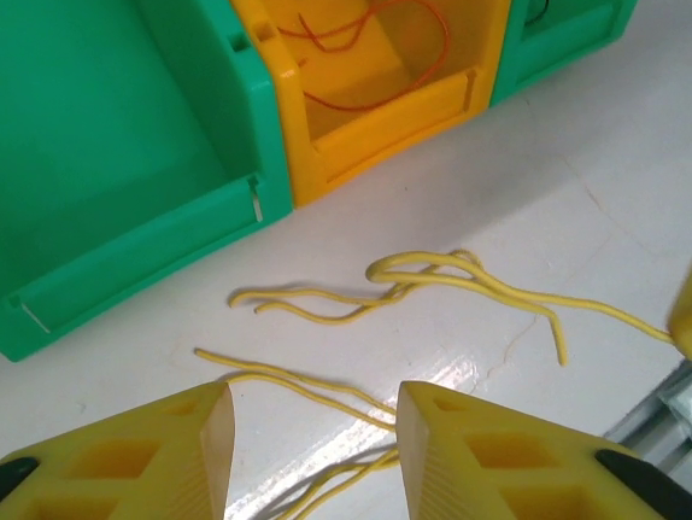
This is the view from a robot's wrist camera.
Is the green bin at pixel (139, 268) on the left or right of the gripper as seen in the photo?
Left.
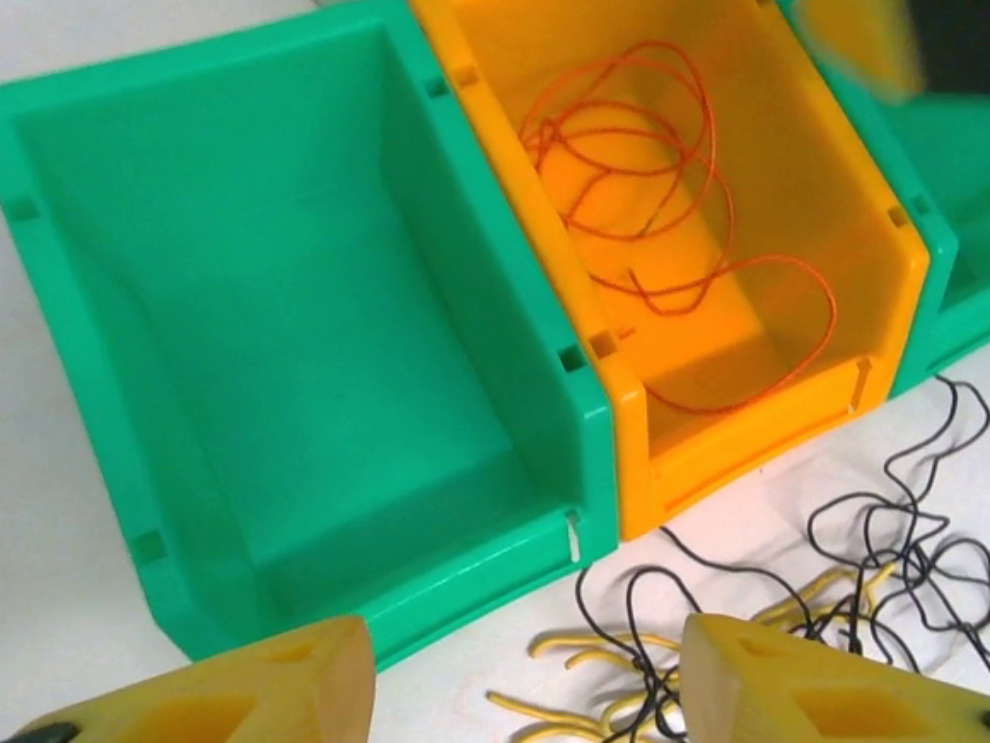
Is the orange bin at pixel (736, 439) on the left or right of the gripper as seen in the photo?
Right.
